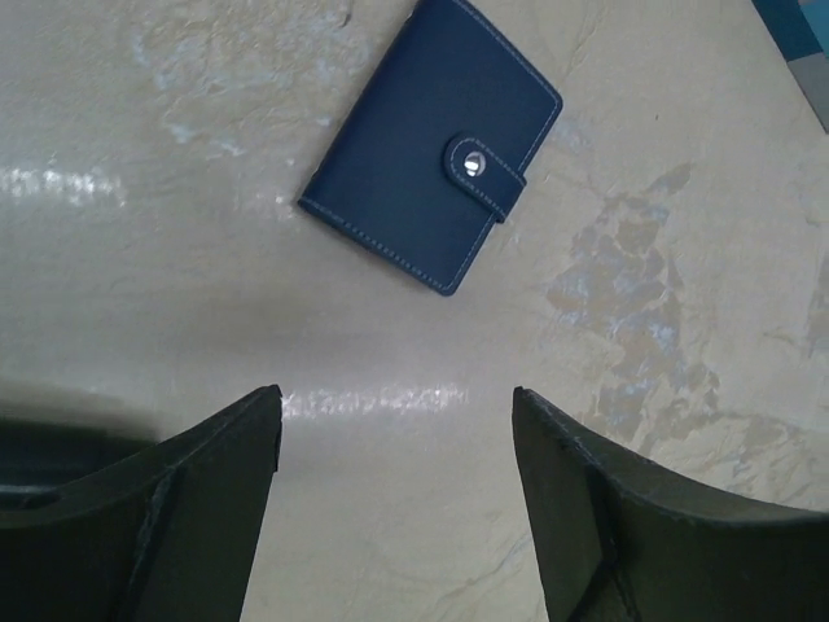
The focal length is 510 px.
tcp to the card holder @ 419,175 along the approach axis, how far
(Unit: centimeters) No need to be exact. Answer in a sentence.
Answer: In the pointing direction, the distance still to close between the jaws and the card holder @ 419,175 is 10 cm.
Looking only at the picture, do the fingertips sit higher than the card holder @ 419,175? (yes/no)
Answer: No.
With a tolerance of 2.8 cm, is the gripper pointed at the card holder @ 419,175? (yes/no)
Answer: Yes
